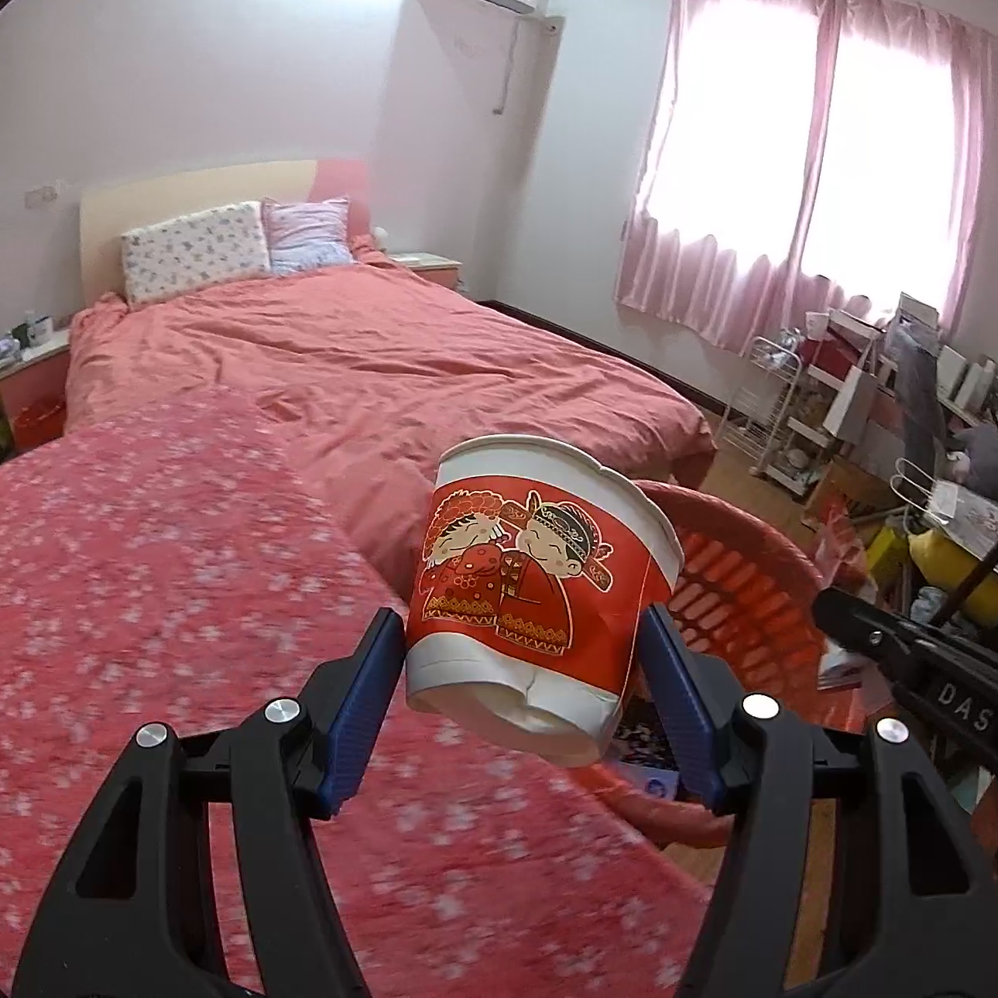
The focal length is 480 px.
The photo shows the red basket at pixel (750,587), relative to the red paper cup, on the right.
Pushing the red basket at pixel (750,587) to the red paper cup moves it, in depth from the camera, closer
